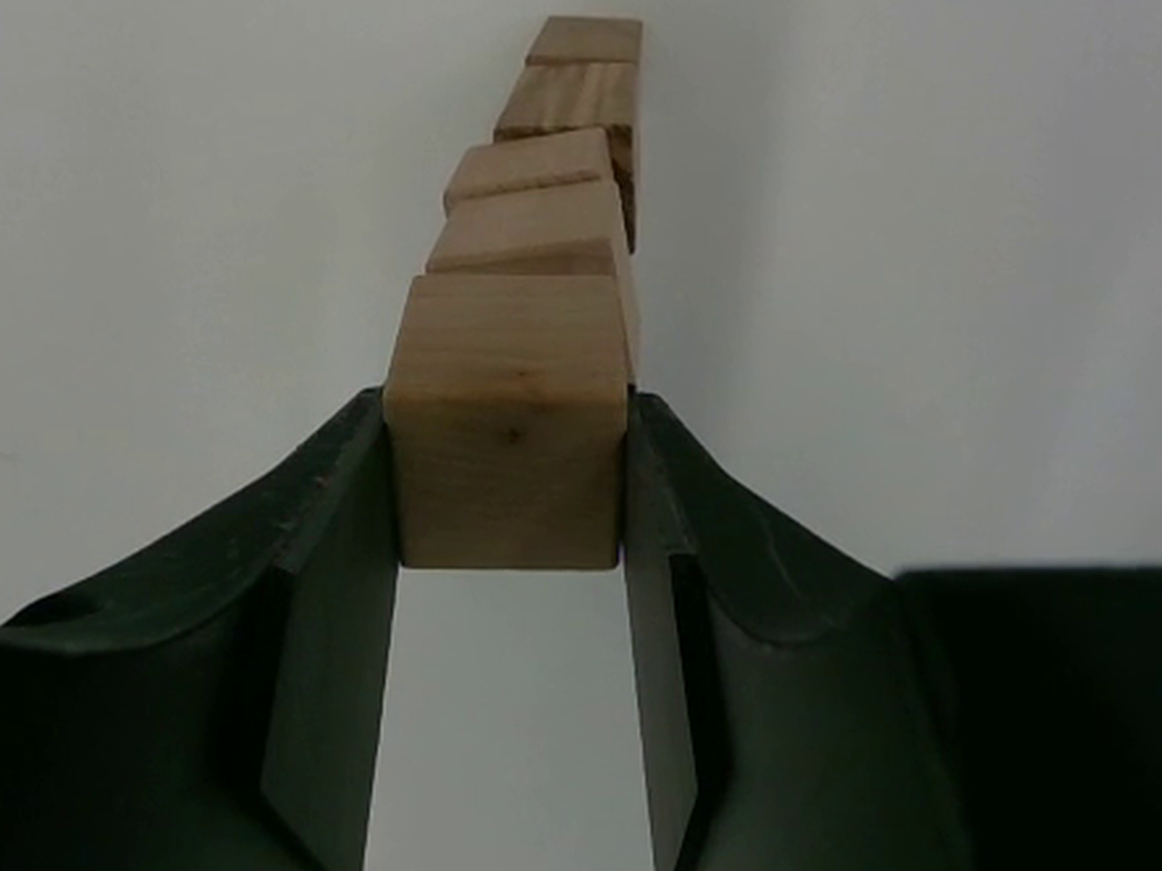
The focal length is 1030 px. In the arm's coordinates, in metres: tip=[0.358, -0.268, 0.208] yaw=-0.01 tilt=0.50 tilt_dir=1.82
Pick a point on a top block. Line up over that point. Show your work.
Top block: pixel (510, 442)
Where the gripper would land: (511, 412)
Offset right in the image: about 0.003 m
Offset up in the image: about 0.006 m (as if seen from straight overhead; perspective puts the point's pixel below the landing spot)
Image right, in the arm's axes = (cos(yaw), sin(yaw)) = (cos(-0.01), sin(-0.01)) = (1.000, -0.010)
Image up, in the arm's axes = (-sin(yaw), cos(yaw)) = (0.010, 1.000)
Move = offset right * image right + offset up * image up = 0.003 * (1.000, -0.010) + 0.006 * (0.010, 1.000) = (0.003, 0.006) m
New position = tip + move = (0.358, -0.268) + (0.003, 0.006) = (0.361, -0.262) m
Length of the move = sqrt(0.003^2 + 0.006^2) = 0.007 m
Lined up already (within 0.02 m)? 0.007 < 0.02, so yes
